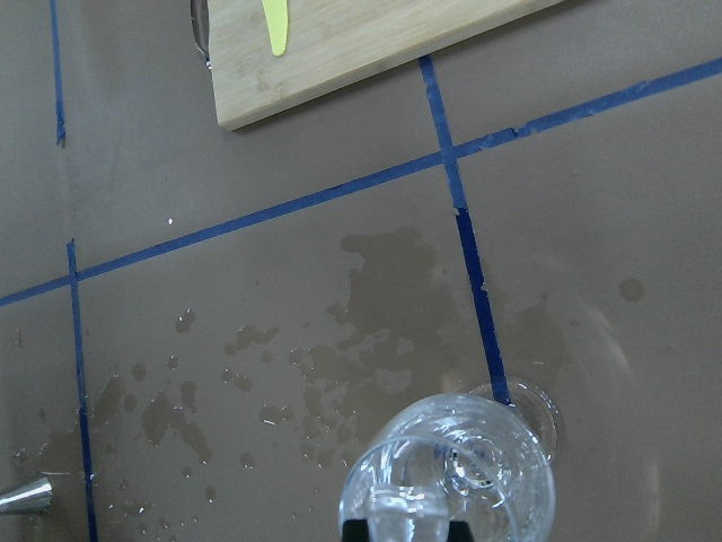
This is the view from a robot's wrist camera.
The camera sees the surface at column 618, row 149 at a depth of 0.344 m.
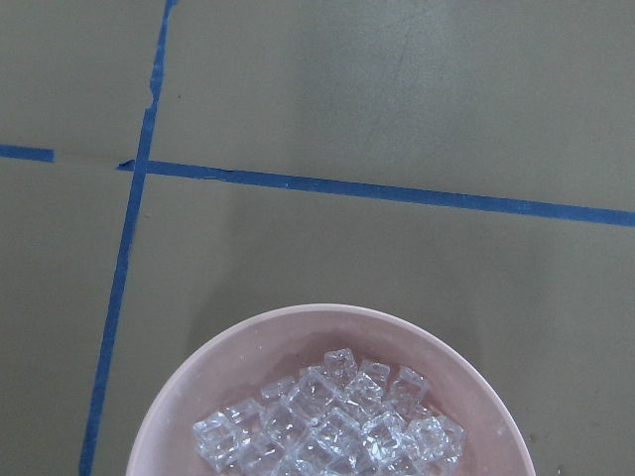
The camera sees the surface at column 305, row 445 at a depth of 0.267 m.
